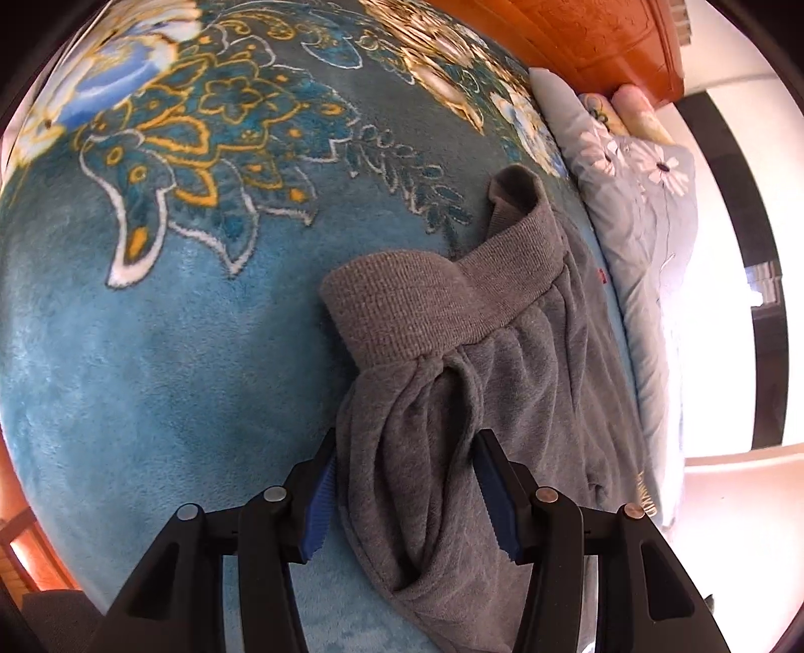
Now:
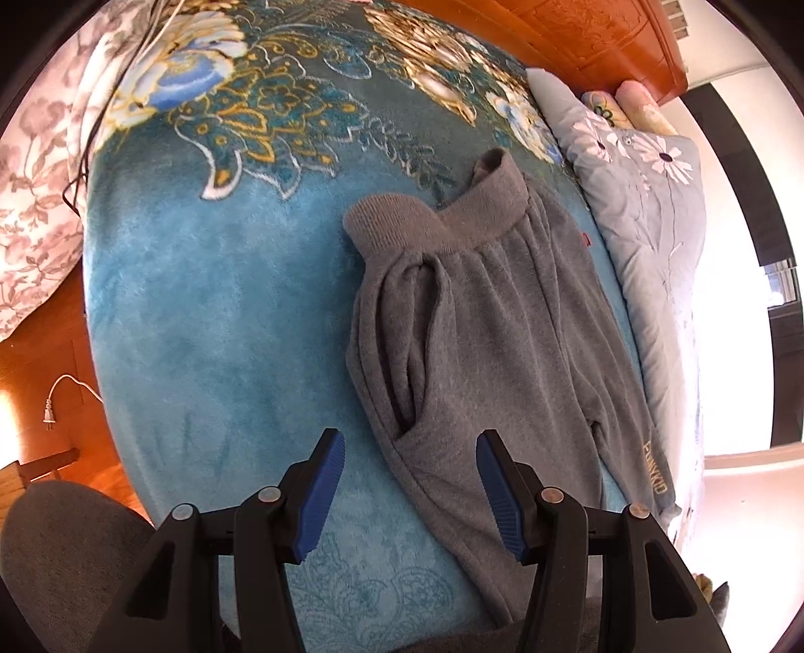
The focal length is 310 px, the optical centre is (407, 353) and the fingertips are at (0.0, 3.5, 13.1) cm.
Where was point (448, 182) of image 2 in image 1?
[462, 217]
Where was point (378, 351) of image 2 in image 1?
[380, 517]
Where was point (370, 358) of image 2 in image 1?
[366, 526]
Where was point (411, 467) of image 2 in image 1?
[415, 611]
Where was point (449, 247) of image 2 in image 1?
[479, 330]
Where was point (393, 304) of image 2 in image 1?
[399, 459]
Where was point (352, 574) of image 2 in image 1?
out of view
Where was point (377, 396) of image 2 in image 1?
[376, 559]
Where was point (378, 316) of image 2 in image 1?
[378, 475]
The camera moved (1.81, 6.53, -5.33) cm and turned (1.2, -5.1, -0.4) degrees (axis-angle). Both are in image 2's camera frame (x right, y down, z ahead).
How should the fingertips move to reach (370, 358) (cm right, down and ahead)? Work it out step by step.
Same point in image 1: (366, 526)
Lens distortion: too large to triangulate
Depth by eye ≈ 15.5 cm
Right of the camera = (x − centre x) × depth ÷ focal length = (370 − 407) × 15.5 ÷ 310 = -1.9 cm
Down from the camera = (y − centre y) × depth ÷ focal length = (358 − 353) × 15.5 ÷ 310 = 0.2 cm
Offset = (right, down, depth) − fingertips = (-1.9, 0.2, 15.5) − (0.0, 3.5, 13.1) = (-1.9, -3.3, 2.4) cm
Would the fingertips close on that exact spot? no
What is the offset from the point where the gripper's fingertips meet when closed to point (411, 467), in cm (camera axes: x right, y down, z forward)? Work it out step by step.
Same point in image 1: (415, 611)
Lens distortion: too large to triangulate
Depth by eye ≈ 16.5 cm
Right of the camera ≈ 0.2 cm
Down from the camera ≈ 6.4 cm
Offset = (right, down, depth) − fingertips = (0.2, 6.4, 16.5) − (0.0, 3.5, 13.1) = (0.2, 2.9, 3.4) cm
Would the fingertips close on that exact spot? no
